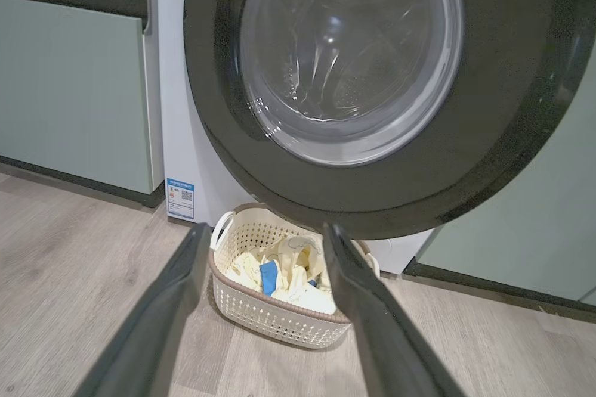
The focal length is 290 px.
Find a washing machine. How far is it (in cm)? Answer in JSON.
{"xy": [367, 95], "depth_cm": 49.7}
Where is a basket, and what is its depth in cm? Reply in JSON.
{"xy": [306, 328], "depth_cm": 49.2}
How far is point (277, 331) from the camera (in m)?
0.527
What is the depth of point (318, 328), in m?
0.485
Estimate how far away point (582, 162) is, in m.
0.470
